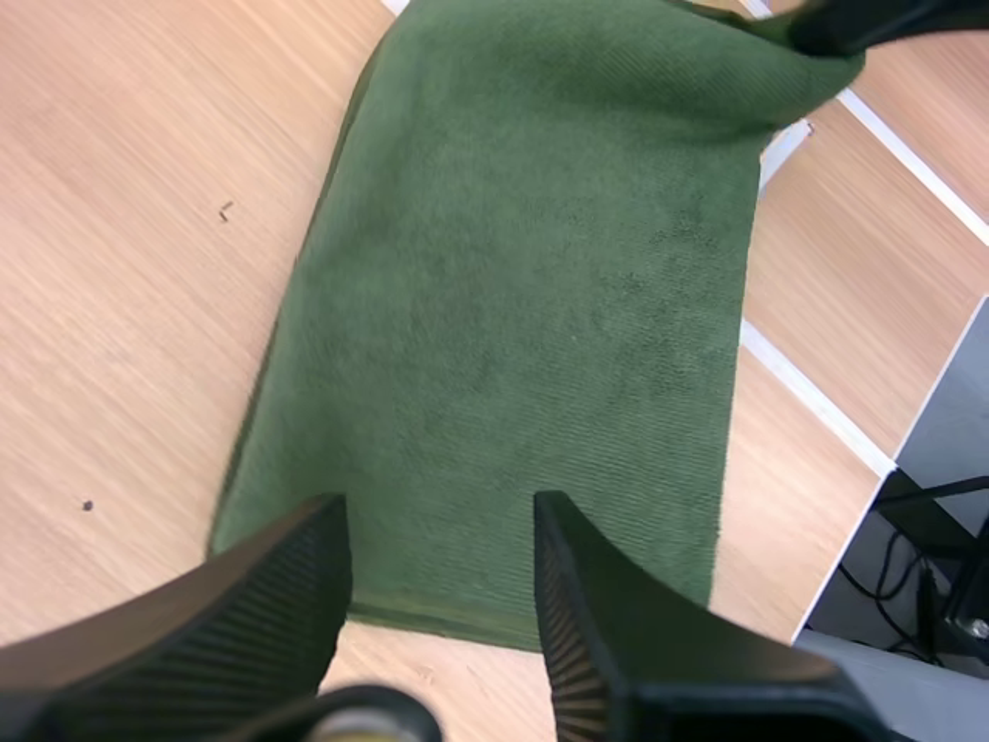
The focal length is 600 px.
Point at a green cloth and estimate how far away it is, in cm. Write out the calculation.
Pixel: (510, 317)
Endpoints: (304, 243), (734, 366)
Size in pixels = √((734 − 304)² + (366 − 243)²) = 447 px
Actual size ≈ 19.4 cm
Distance = focal length × actual size / size in pixels = 600 × 19.4 / 447 = 26.0 cm
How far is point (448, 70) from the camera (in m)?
0.26
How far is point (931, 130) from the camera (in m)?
0.35
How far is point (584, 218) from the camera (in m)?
0.26
